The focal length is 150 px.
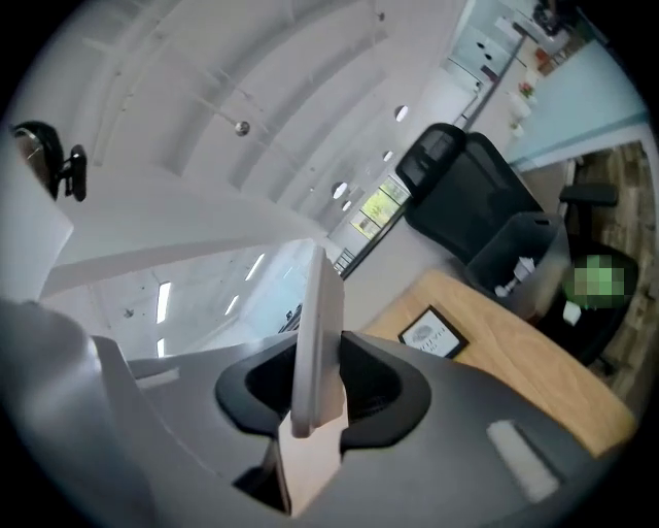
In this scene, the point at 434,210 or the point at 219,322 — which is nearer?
the point at 434,210

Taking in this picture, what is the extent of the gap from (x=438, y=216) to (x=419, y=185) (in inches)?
5.80

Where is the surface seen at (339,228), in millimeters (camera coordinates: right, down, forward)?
(498, -1485, 7221)

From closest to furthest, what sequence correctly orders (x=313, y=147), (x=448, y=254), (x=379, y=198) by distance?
1. (x=448, y=254)
2. (x=313, y=147)
3. (x=379, y=198)

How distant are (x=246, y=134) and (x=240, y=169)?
59.16 inches

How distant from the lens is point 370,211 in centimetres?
687.0

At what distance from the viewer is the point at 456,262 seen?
0.610 m

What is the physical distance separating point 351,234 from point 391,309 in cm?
667.4

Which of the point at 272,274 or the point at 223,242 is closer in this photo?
the point at 223,242

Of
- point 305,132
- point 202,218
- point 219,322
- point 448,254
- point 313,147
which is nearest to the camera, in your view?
point 448,254

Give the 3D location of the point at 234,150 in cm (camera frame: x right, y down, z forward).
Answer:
(-173.4, -201.8, 224.7)

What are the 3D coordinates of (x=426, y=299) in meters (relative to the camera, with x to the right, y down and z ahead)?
(0.353, 0.143, 0.497)

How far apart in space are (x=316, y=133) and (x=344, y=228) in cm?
424.0

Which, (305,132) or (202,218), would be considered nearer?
(202,218)

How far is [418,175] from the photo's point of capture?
1.755 ft

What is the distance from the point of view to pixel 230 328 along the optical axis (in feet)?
19.687

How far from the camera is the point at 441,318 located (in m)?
0.370

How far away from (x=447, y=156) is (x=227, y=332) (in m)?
8.063

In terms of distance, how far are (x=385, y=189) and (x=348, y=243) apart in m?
3.089

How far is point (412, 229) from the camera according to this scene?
0.645 meters

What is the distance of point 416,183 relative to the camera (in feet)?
1.785

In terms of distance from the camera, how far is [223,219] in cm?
193.6

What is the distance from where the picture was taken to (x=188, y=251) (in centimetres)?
121.4
